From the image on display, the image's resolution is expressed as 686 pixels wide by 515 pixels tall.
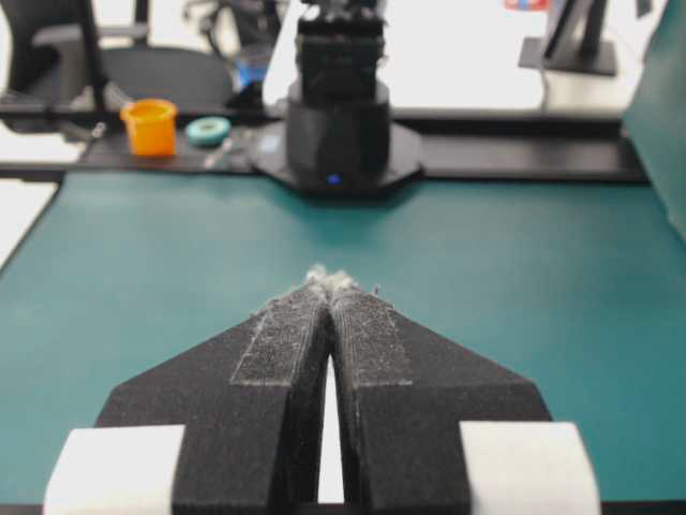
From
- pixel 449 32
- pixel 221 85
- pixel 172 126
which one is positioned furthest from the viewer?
pixel 221 85

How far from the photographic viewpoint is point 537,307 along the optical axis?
0.628 metres

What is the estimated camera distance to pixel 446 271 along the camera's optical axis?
674mm

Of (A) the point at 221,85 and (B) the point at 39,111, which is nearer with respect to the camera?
(B) the point at 39,111

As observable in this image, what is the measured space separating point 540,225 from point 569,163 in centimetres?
16.4

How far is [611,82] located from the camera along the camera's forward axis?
1.219 meters

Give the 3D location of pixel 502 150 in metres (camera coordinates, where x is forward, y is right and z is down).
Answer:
(0.904, 0.212, -0.151)

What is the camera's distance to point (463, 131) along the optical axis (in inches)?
37.67

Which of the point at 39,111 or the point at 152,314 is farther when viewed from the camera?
the point at 39,111

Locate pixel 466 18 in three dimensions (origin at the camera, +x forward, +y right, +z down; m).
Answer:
(1.531, 0.281, -0.546)

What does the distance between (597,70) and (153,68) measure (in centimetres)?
103.8

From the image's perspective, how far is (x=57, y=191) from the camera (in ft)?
2.609

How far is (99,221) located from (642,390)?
0.550 metres

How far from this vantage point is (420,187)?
2.729ft

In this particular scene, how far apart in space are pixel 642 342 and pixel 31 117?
0.835 metres

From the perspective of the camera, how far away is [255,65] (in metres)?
2.101

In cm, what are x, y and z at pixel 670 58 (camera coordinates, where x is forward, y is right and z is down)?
(77.8, 37.1, -23.3)

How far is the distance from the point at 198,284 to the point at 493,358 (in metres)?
0.274

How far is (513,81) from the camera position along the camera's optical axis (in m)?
1.191

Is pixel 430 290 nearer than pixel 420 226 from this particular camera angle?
Yes

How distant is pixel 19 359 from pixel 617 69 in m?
1.131

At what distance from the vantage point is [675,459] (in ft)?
1.587

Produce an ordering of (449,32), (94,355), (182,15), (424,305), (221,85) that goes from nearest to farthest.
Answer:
(94,355), (424,305), (449,32), (221,85), (182,15)
